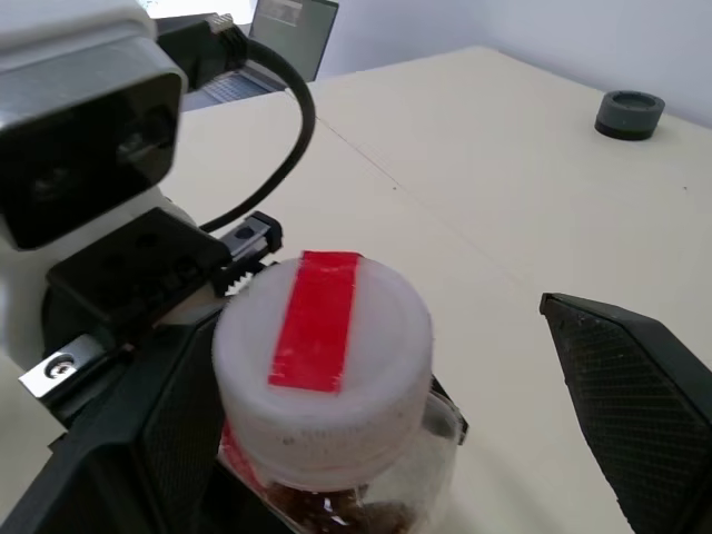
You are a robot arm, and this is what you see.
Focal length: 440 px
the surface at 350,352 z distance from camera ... 7.7 cm
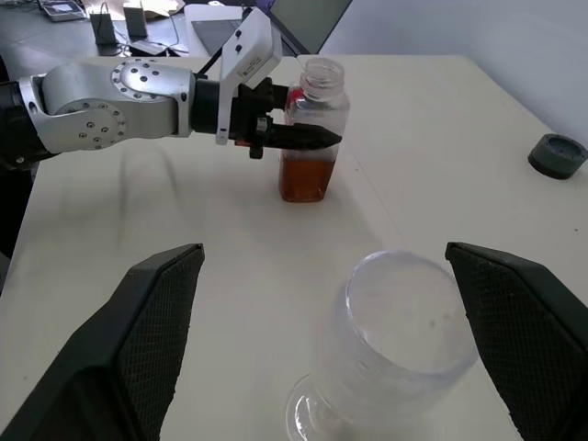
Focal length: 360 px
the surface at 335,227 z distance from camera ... 41.2 cm
